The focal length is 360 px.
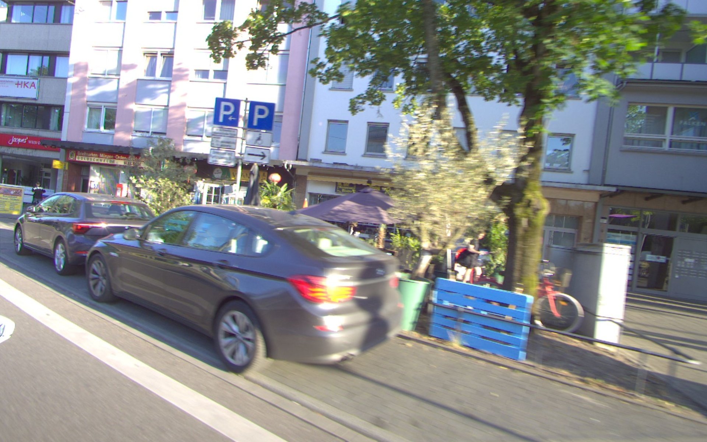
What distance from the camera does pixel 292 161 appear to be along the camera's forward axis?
17.6 m

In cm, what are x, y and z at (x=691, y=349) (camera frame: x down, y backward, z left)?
(211, -673, -624)

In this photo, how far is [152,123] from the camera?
64.1ft

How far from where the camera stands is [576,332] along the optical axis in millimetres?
6326

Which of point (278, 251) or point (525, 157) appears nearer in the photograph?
point (278, 251)

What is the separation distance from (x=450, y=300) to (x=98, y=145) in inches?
879

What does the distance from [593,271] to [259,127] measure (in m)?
6.85

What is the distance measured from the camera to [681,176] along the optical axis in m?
14.2

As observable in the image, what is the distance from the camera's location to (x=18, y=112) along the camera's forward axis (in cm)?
3053

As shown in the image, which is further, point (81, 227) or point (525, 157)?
point (81, 227)

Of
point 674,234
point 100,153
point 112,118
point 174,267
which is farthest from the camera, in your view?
point 112,118

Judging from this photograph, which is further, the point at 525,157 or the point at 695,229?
the point at 695,229

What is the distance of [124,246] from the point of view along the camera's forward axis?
475cm

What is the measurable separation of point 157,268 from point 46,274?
13.2 ft

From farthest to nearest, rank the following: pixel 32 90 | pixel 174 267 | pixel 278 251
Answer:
pixel 32 90 > pixel 174 267 > pixel 278 251

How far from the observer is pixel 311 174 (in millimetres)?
17064

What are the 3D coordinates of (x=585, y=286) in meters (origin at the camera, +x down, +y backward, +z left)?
(0.92, -6.30, -3.99)

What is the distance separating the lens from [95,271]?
5.17 m

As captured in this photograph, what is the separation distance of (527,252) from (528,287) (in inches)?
20.1

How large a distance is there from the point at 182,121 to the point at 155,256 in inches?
672

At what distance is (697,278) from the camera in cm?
1408

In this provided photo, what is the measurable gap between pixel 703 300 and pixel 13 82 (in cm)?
4461

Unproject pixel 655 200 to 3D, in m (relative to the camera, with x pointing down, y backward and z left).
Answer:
(-1.18, -14.47, -11.96)
